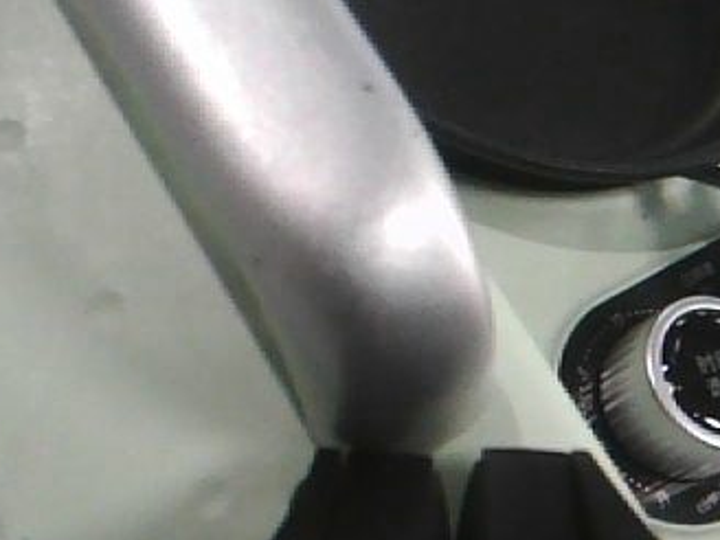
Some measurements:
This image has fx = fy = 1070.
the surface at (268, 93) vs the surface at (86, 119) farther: The surface at (86, 119)
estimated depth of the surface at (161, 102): 0.098 meters
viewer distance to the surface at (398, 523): 0.099 meters
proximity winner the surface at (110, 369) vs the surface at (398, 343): The surface at (398, 343)
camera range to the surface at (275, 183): 0.093 meters
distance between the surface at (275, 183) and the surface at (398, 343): 0.018 meters
